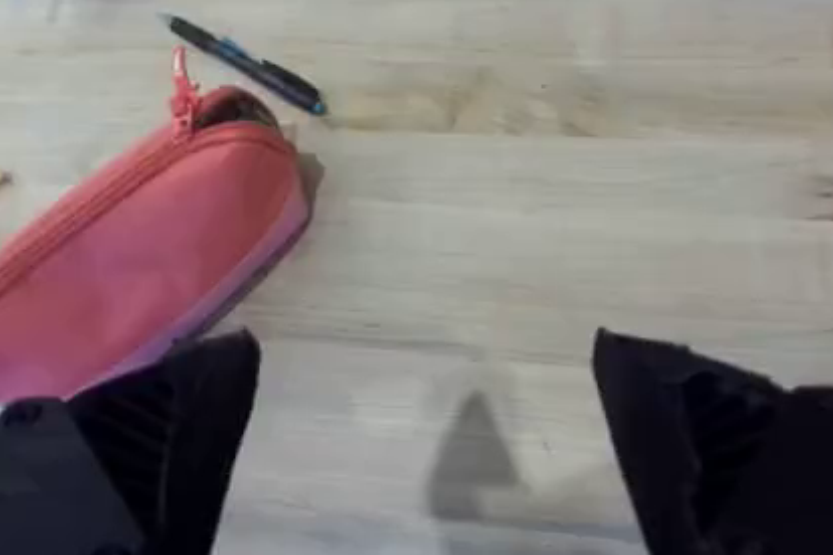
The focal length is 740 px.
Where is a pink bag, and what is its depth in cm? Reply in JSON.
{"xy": [133, 264], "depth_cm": 38.7}
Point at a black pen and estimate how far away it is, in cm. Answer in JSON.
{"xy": [262, 71], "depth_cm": 47.9}
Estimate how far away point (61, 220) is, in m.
0.38
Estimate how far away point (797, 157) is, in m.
0.41
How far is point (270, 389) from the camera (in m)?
0.44
